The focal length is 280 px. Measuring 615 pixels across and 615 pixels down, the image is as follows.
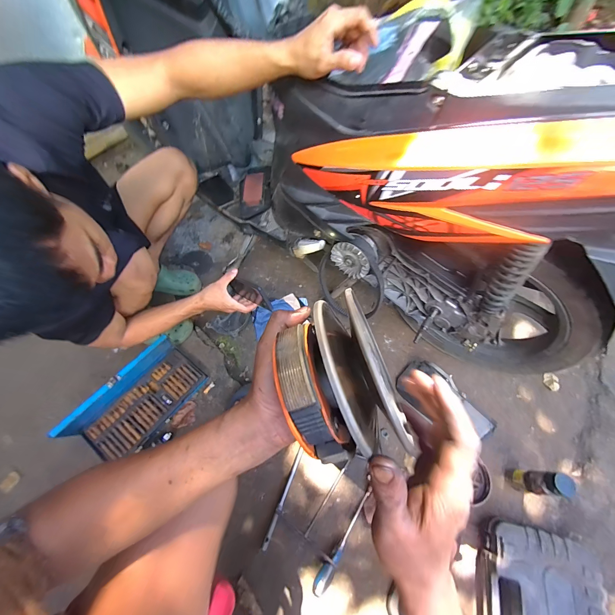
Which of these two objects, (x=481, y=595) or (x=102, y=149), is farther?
(x=102, y=149)

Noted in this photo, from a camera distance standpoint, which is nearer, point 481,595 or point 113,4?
point 113,4

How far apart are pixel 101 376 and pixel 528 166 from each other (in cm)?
117.3

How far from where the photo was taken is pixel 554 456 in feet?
2.766

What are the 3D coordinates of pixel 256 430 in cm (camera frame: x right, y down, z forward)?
(-4.4, 10.7, 24.7)

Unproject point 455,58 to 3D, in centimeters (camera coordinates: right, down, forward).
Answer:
(25.0, -42.1, 48.1)

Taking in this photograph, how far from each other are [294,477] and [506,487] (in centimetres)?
59.1

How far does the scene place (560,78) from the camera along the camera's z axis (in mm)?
389

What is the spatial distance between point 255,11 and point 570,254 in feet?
2.690

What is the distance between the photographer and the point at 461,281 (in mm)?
663

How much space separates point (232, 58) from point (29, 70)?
283 mm

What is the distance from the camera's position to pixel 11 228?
0.265 metres

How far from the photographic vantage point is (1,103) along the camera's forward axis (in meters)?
0.382

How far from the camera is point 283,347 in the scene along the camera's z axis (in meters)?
0.211

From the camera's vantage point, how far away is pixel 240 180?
977mm

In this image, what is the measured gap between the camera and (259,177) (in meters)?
0.912

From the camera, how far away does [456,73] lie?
392mm

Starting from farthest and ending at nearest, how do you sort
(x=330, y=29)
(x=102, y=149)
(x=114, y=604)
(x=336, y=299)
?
(x=102, y=149), (x=336, y=299), (x=330, y=29), (x=114, y=604)

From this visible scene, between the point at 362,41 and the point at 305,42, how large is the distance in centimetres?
8.6

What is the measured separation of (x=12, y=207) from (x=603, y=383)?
1.501 meters

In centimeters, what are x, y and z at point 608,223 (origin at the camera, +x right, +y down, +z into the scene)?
(39.1, -10.9, 36.9)

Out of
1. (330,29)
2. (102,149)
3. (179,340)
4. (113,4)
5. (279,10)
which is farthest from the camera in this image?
(102,149)

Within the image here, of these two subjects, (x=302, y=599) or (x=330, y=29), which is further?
(x=302, y=599)
